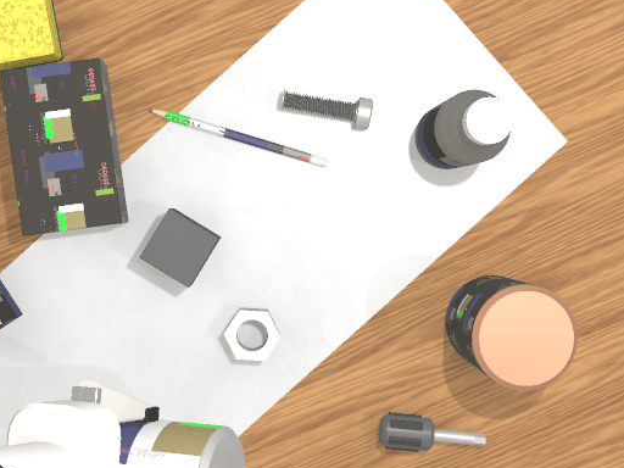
Q1. From the camera, how far is the surface at (595, 297) (mm)? No need to be exact. Spell it out.
A1. eight hundred sixteen millimetres

Q2. From the camera's point of view, is the pencil seen at (241, 138) more than 2000 millimetres away? Write 1 for yes and 0 for no.
A2. 0

Q3. Is the bolt seen at (330, 107) set back farther from the camera than the surface at (138, 425)? Write 1 for yes and 0 for no.
A3. 1

Q4. From where the camera stands, is the surface at (340, 113) or the surface at (116, 453) closer?
A4. the surface at (116, 453)

